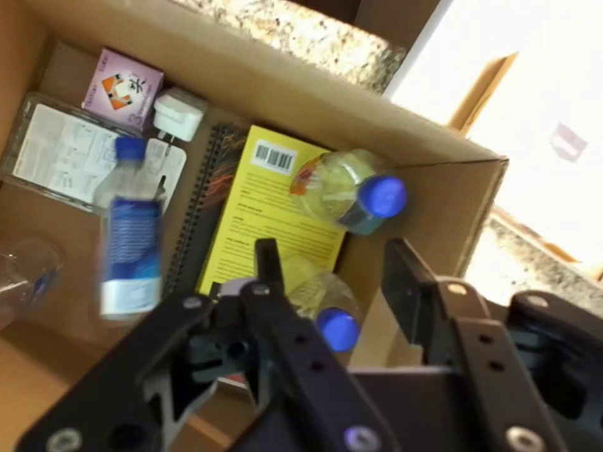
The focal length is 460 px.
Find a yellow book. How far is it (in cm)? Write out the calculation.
Position in the image: (261, 215)
Edge pixels: (225, 207), (340, 246)
Span in the image = sqrt((340 - 225)^2 + (246 - 207)^2) = 121 px
Physical span: about 13.7 cm
Distance = focal length * physical span / span in the image = 460 * 13.7 / 121 = 52.1 cm
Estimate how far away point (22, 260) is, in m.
0.42
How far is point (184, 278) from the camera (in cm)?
53.3
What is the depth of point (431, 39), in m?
0.52
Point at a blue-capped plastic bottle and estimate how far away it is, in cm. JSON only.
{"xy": [1, 277], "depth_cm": 37.9}
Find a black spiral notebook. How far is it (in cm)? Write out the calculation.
Position in the image: (227, 139)
Edge pixels: (188, 206), (220, 217)
Span in the image = sqrt((220 - 188)^2 + (217 - 206)^2) = 34 px
Physical span: about 3.8 cm
Distance = focal length * physical span / span in the image = 460 * 3.8 / 34 = 51.4 cm
